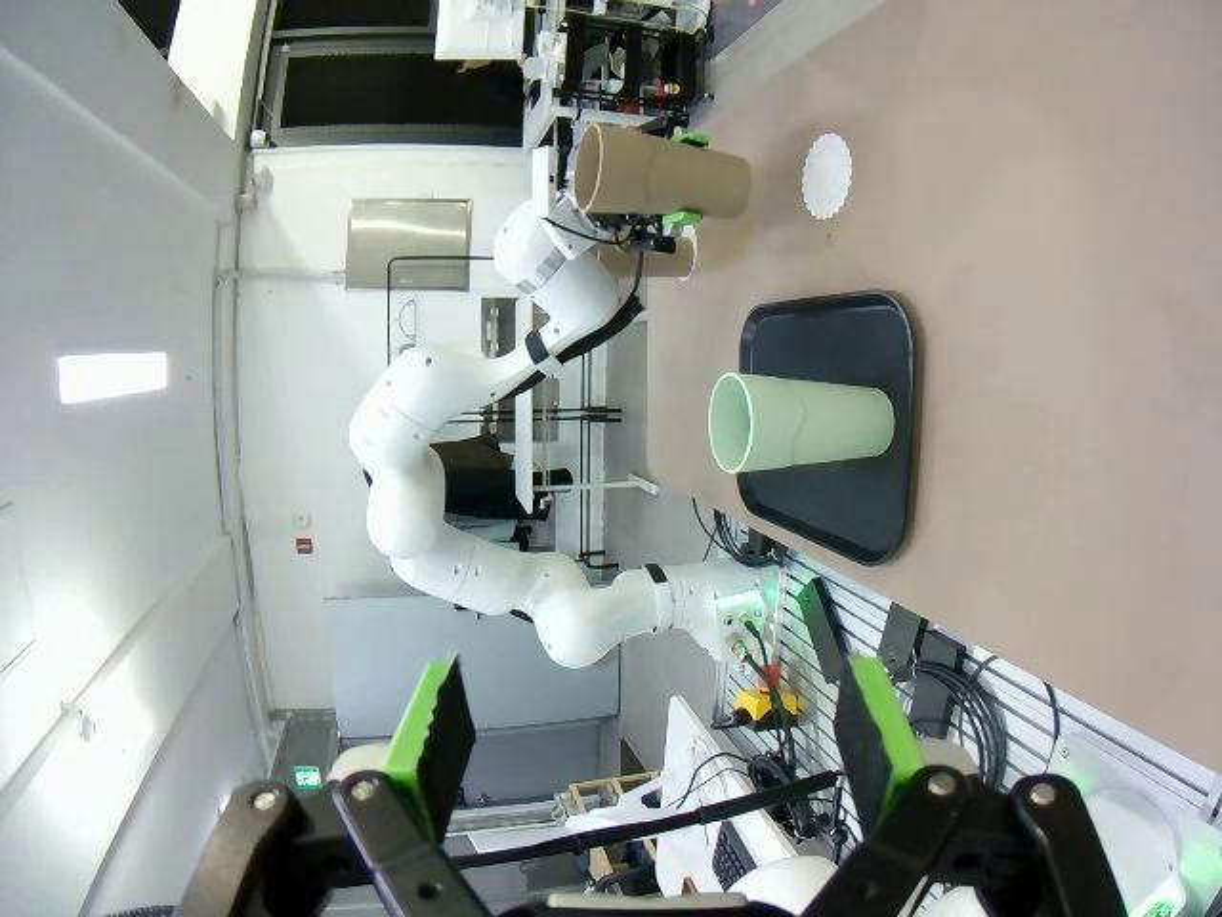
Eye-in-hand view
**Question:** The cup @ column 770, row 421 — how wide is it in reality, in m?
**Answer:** Something like 0.072 meters.

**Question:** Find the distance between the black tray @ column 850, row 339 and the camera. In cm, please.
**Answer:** It's roughly 66.1 centimeters from the lens.

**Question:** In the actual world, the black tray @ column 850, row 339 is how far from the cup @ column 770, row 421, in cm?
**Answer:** Just about 18.4 centimeters.

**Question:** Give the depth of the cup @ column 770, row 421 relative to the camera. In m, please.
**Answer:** About 0.550 meters.

